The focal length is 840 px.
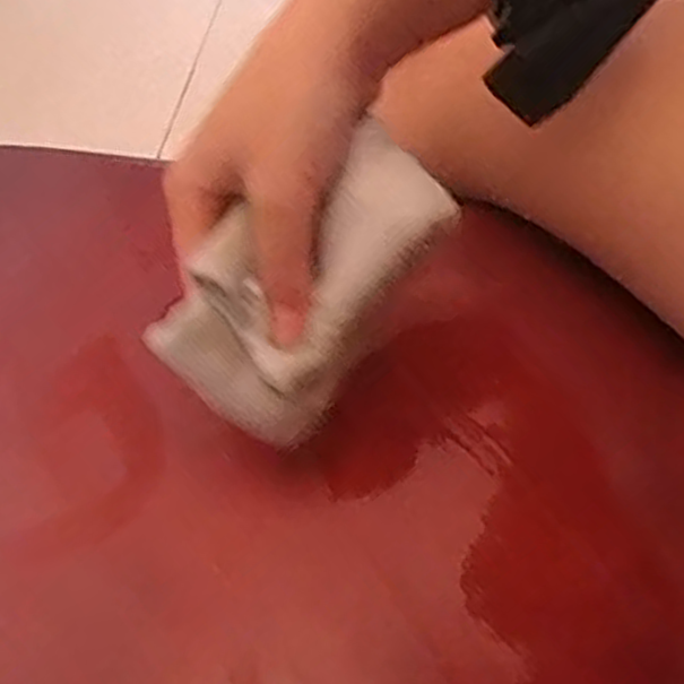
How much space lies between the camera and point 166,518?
0.35 meters

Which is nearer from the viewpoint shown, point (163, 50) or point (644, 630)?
point (644, 630)

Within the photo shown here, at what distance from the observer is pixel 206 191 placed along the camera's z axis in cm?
30.0

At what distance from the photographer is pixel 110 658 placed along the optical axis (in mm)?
326

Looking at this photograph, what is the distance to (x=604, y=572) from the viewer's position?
13.34 inches

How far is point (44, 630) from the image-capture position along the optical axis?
323mm

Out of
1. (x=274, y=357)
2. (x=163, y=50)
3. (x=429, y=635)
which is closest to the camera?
(x=274, y=357)

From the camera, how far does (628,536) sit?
0.34 meters

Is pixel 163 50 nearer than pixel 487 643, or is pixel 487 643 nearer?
pixel 487 643

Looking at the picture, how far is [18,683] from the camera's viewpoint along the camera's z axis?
0.31m

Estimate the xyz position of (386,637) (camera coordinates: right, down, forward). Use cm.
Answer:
(1.8, 12.0, 34.1)

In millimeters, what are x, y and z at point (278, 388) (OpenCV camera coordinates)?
(-23, 17, 307)

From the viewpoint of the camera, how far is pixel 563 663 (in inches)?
12.77

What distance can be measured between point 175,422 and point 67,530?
2.45 inches

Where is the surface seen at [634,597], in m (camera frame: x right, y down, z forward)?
(0.114, 0.100, 0.331)

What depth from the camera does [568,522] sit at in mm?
352

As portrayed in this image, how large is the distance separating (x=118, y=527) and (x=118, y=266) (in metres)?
0.14

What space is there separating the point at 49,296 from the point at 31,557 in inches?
5.51

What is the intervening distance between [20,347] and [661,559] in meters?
0.30

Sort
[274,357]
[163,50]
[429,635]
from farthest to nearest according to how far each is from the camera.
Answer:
1. [163,50]
2. [429,635]
3. [274,357]

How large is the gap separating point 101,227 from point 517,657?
0.29m

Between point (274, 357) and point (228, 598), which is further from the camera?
point (228, 598)

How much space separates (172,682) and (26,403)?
0.14 m
